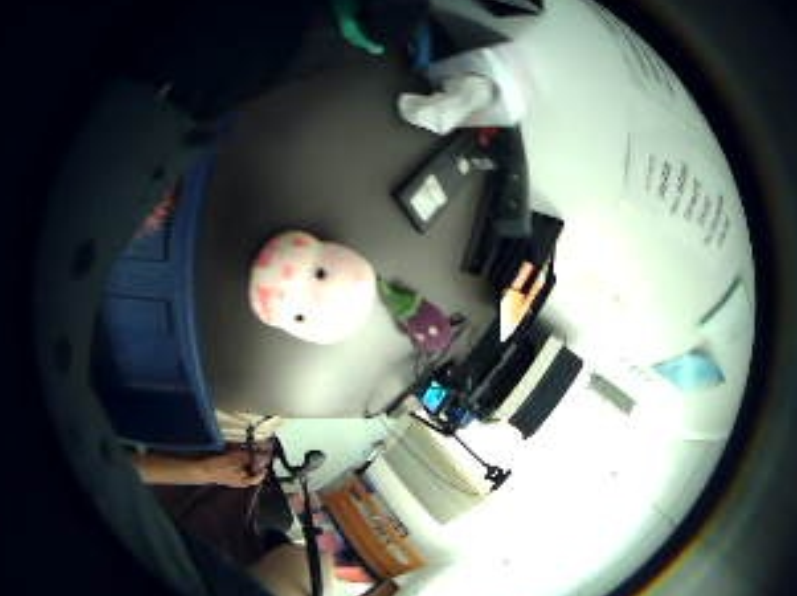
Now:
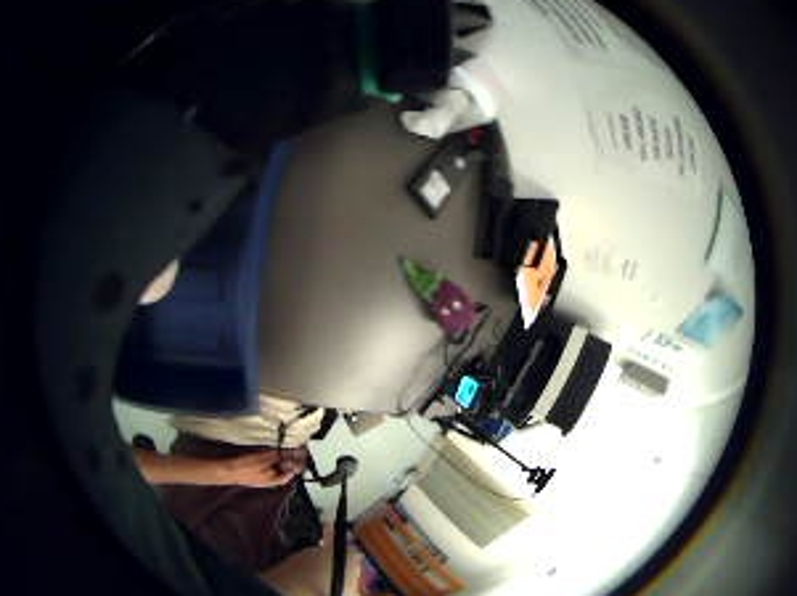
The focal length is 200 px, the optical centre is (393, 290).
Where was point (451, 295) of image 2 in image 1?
[428, 321]
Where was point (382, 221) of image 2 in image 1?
[361, 233]
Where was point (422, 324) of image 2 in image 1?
[394, 342]
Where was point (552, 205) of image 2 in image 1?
[556, 224]
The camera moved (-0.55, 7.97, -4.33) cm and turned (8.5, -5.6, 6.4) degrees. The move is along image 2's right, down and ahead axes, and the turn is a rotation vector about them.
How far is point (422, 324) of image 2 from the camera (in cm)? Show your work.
Match in image 1: (394, 342)
Lens distortion: small
Corrected for the turn = (394, 342) rotated by (-8.5, 5.6, -6.4) degrees = (422, 374)
Parallax in y = 374 − 324 = 50 px
Pixels from centre = 374 − 290 = 84 px
Depth = (focal length × move down − pixels from centre × move ahead) / parallax = (200 × 7.97 − 84 × (-4.33)) / 50 = (1594 − (-363.72)) / 50 = 1957.72 / 50 = 39.2 cm
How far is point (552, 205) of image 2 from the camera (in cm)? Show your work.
Match in image 1: (556, 224)
Lens distortion: too large to triangulate
Depth by eye ≈ 43.0 cm
